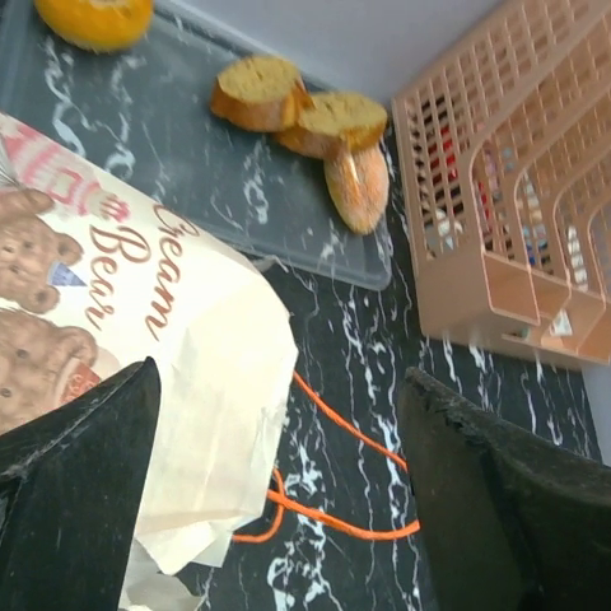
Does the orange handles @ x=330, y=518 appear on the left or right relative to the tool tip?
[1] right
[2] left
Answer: [1]
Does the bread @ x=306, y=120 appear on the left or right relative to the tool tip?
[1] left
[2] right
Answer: [2]
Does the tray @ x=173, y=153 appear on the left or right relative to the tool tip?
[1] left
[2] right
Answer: [1]
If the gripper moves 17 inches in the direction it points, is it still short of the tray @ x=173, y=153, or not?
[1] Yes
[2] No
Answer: [2]
